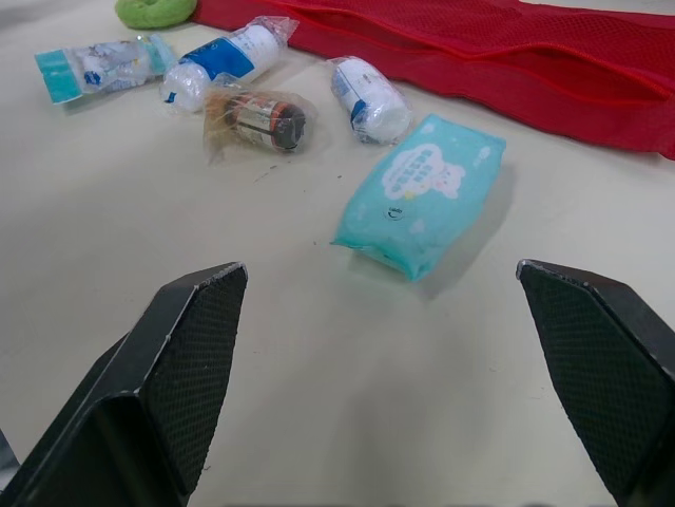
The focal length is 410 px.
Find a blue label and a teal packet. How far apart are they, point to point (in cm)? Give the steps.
Blue label: at (218, 57), depth ≈ 27.2 cm
Teal packet: at (423, 195), depth ≈ 18.0 cm
Offset across the image ≈ 15.7 cm
Depth offset = 27.2 − 18.0 = 9.2 cm
Total distance = √(offset across the image² + depth offset²) = √(15.7² + 9.2²) = 18.2 cm
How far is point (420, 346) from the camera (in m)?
0.151
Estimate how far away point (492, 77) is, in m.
0.264
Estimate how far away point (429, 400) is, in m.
0.137
